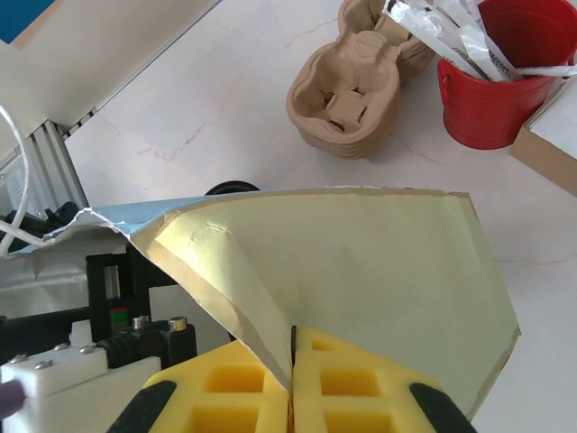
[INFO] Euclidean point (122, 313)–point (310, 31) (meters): 0.501
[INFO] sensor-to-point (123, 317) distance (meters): 0.138
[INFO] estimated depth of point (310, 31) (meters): 0.518
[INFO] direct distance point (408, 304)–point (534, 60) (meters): 0.331
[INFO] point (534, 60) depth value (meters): 0.337
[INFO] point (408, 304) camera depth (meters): 0.137
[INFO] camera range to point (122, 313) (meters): 0.139
